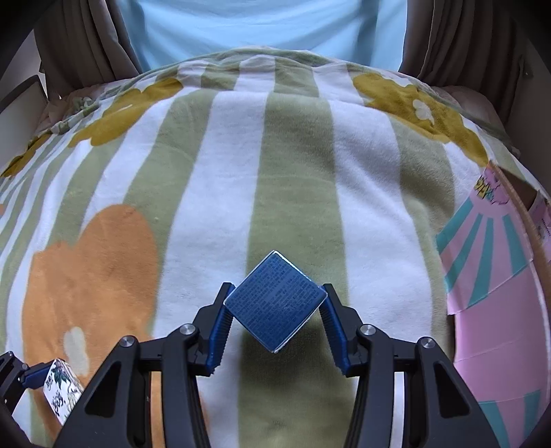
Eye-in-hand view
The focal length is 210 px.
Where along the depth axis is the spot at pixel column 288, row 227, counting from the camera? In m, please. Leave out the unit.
0.163
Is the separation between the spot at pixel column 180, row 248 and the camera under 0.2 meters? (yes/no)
yes
